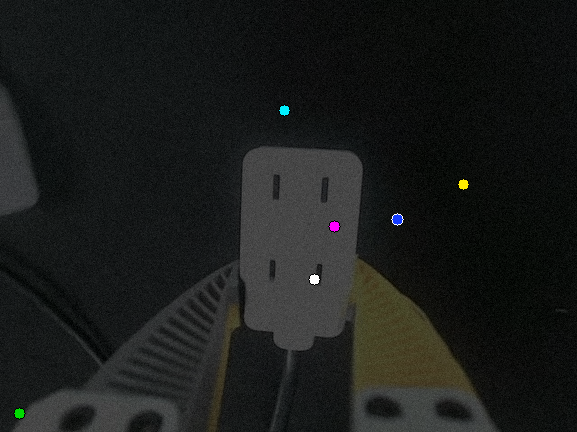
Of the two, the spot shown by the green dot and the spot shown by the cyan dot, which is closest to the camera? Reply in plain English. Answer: The spot shown by the cyan dot, I think.
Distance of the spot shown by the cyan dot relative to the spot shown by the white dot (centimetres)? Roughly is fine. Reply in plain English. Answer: It comes to 7cm.
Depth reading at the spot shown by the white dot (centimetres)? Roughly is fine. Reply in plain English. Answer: It's 12cm away.
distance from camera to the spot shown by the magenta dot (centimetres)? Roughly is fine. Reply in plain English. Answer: 12cm.
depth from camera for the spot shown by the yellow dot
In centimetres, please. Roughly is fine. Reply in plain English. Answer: Maybe 17cm.
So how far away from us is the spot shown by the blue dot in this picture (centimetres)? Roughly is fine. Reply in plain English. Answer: The depth is 17cm.
